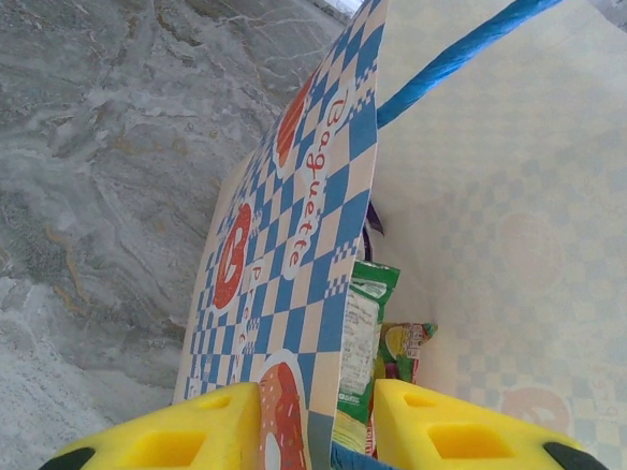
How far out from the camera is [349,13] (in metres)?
0.499

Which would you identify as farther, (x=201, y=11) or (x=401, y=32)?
(x=201, y=11)

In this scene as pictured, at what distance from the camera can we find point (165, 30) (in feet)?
1.256

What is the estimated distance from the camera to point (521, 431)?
0.213 feet

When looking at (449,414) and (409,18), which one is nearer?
(449,414)

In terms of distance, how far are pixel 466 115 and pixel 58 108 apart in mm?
297

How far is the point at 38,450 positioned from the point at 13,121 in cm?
23.0

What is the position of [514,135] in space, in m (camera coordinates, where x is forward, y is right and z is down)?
(0.250, 0.119, -0.059)

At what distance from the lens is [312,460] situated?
0.083m

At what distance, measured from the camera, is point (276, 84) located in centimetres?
42.7

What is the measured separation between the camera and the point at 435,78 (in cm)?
8.8

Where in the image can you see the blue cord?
(465, 49)

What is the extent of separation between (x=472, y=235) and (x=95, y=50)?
338 mm

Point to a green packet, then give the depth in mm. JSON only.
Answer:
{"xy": [366, 329], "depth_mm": 284}

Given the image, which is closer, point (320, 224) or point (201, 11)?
point (320, 224)

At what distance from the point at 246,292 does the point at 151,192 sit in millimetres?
216

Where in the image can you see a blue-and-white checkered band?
(282, 297)

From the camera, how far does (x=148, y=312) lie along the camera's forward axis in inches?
12.55

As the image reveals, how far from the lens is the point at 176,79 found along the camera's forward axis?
37.6 cm

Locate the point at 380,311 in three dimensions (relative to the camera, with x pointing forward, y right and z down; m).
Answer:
(0.298, 0.047, 0.055)
